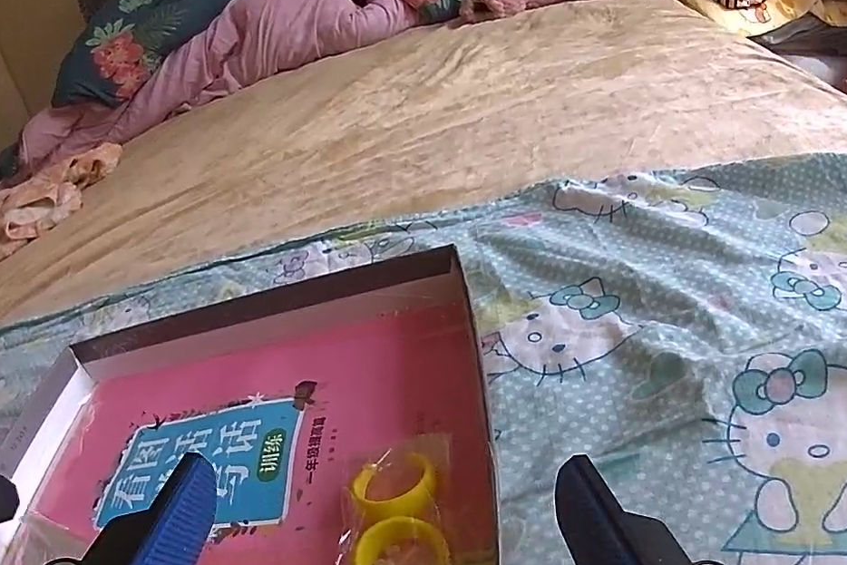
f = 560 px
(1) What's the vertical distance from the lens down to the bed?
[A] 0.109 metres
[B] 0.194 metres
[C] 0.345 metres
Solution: B
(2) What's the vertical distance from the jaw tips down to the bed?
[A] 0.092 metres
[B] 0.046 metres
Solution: A
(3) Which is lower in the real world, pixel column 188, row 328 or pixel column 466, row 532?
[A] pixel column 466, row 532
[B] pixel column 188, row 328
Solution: A
